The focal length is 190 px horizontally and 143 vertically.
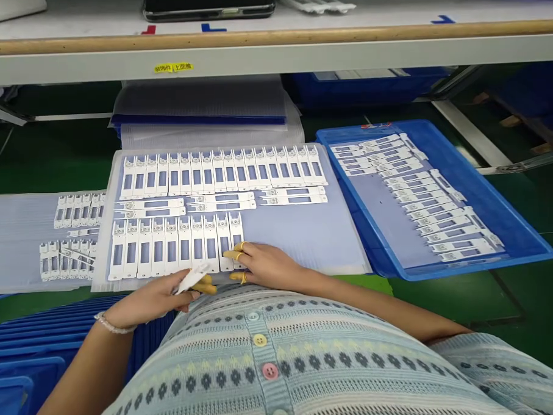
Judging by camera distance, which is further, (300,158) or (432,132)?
(432,132)

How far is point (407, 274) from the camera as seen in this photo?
49.7 centimetres

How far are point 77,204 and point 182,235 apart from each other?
472 mm

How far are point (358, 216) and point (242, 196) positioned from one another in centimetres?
31.6

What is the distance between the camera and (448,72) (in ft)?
3.103

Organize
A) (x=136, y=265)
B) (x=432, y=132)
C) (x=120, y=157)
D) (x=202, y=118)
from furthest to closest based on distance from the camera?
(x=432, y=132) > (x=202, y=118) > (x=120, y=157) > (x=136, y=265)

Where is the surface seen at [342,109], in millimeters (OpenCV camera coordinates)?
(290, -607, 984)

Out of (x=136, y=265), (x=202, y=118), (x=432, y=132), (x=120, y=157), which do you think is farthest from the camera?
(x=432, y=132)

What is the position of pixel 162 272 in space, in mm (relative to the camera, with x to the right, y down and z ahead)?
(-208, 159, 313)

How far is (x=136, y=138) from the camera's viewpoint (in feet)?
1.405

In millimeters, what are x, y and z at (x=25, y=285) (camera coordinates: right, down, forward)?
(-682, 292, 371)

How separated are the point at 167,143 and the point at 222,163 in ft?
0.627

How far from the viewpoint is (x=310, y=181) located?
1.502 ft

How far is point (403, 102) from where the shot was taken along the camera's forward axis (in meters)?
1.020

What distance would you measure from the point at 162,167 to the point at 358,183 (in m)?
0.568

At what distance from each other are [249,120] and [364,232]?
0.509 meters

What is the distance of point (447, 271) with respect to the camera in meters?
0.541

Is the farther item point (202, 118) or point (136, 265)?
point (202, 118)

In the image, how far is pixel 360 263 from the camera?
0.429 meters

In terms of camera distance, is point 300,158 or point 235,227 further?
point 300,158

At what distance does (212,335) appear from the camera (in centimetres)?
17.8

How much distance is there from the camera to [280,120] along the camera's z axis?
1.854 feet

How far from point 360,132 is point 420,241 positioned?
45.9 cm
